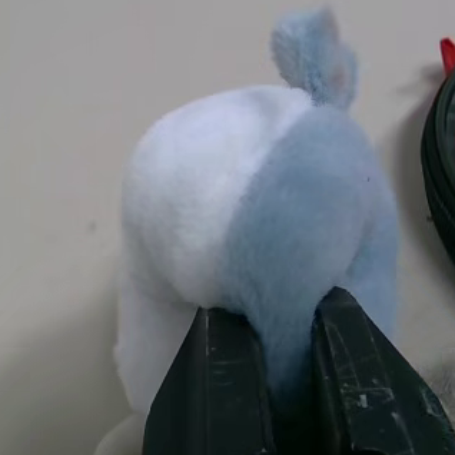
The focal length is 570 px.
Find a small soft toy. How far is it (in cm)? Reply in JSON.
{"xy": [259, 203], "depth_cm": 7.8}
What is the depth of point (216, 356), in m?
0.070
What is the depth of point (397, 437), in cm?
6.1
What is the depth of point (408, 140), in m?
0.197
